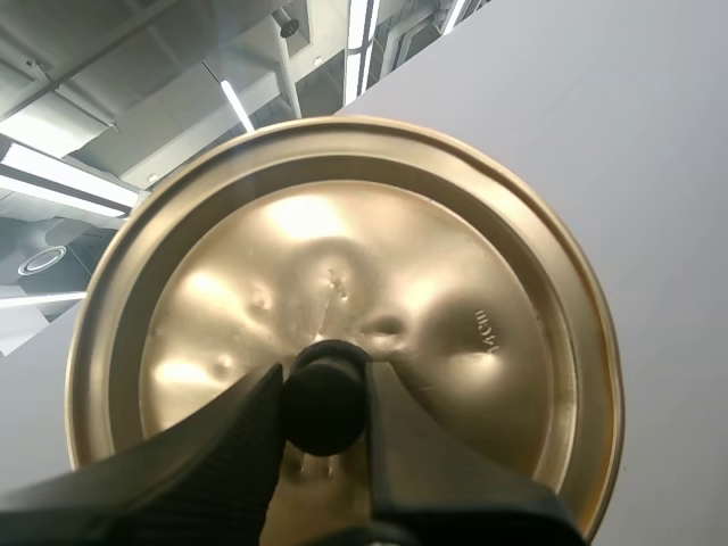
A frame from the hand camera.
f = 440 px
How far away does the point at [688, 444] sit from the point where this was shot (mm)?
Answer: 434 mm.
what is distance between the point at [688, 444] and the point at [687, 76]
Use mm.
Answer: 364 mm.
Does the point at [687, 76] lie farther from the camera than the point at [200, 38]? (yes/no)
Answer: No.
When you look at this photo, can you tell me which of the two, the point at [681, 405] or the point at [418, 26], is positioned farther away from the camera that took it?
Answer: The point at [418, 26].
